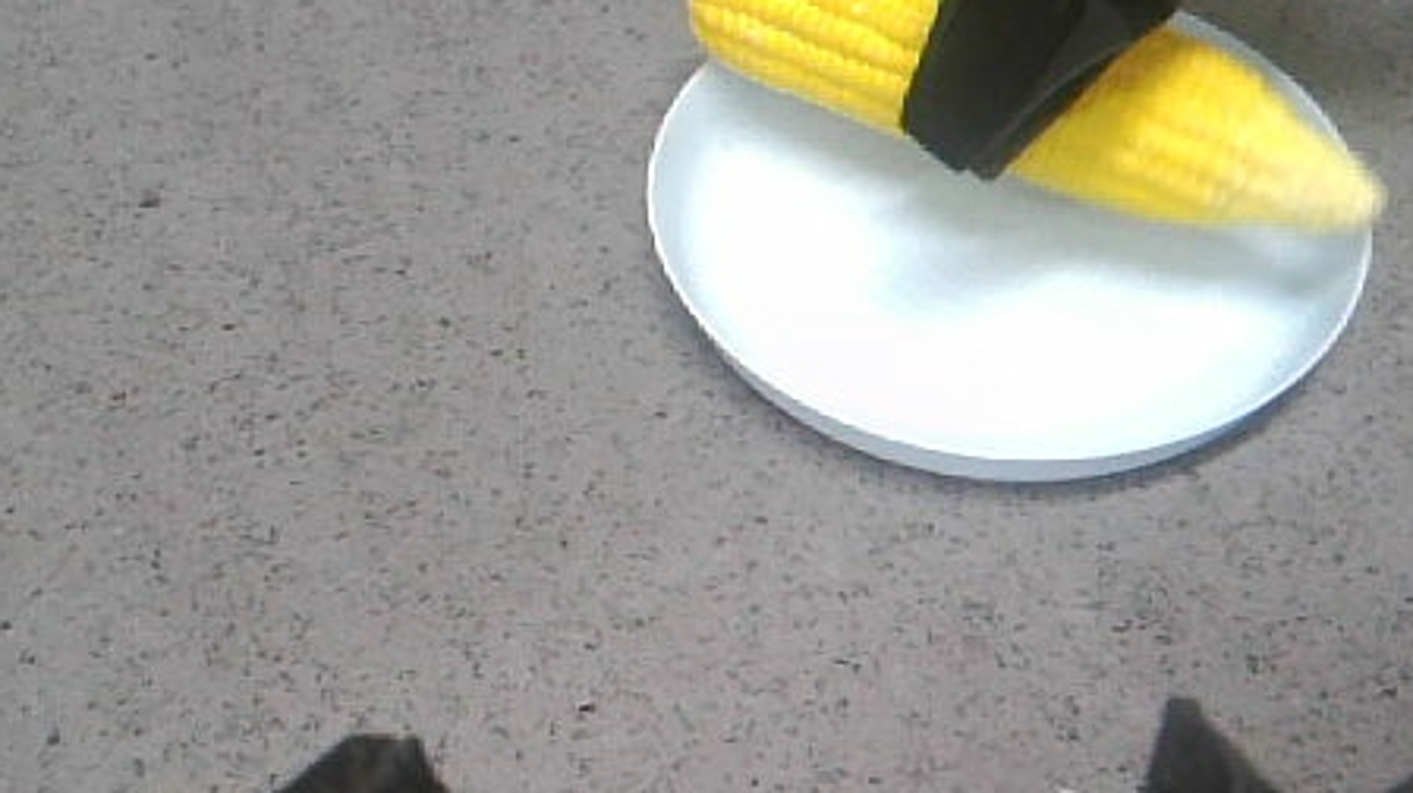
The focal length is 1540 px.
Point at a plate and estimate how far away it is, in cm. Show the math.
Position in the image: (964, 328)
Endpoints: (653, 224), (1287, 386)
Apparent span = sqrt((1287 - 653)^2 + (386 - 224)^2) = 654 px
Actual span ≈ 15.5 cm
Distance = focal length * actual span / apparent span = 1540 * 15.5 / 654 = 36.5 cm
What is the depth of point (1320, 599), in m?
0.335
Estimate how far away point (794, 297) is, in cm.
38.6
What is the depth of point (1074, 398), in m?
0.367
